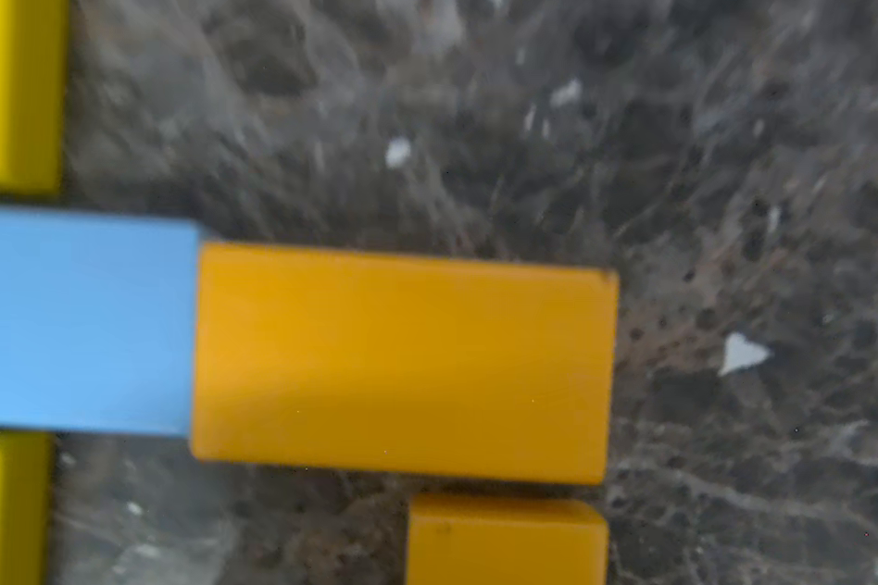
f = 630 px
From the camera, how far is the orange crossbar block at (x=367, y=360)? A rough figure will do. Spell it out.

Nine centimetres

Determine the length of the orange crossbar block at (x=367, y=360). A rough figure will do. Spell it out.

Six centimetres

